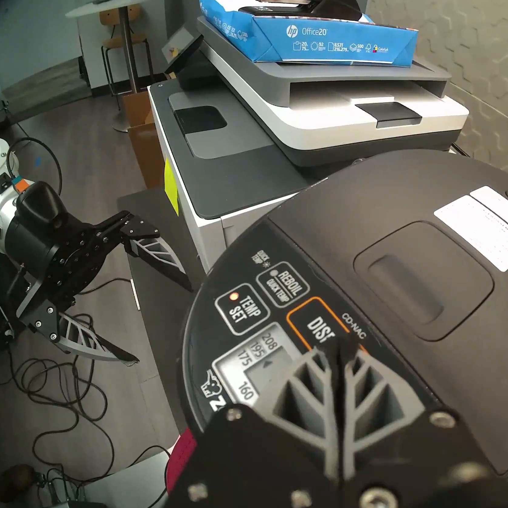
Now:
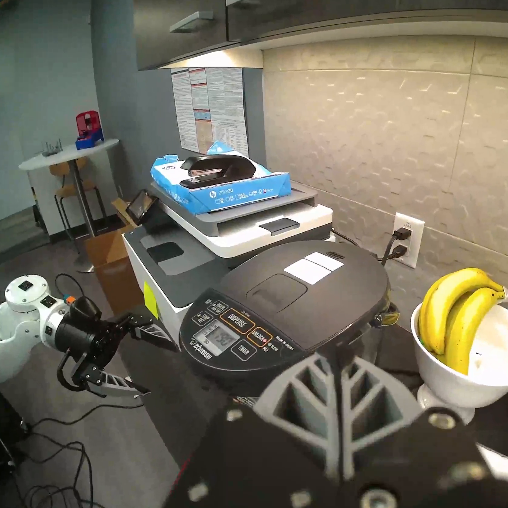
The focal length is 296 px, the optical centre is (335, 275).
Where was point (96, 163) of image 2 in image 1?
[150, 14]
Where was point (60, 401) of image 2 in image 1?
hidden
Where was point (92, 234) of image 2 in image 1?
[135, 91]
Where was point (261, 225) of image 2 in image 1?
[360, 104]
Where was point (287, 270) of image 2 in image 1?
[440, 216]
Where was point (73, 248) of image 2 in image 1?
[114, 103]
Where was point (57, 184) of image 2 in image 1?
[106, 34]
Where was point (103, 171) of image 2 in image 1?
[156, 23]
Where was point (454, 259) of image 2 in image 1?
out of view
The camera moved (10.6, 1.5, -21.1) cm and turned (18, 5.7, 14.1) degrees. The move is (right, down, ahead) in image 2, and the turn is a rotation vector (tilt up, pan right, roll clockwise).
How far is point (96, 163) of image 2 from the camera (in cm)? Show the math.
Same point in image 1: (150, 14)
Lens distortion: too large to triangulate
Estimated depth ≈ 282.2 cm
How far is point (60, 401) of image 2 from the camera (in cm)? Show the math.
Same point in image 1: hidden, so can't triangulate
Estimated depth ≈ 141.0 cm
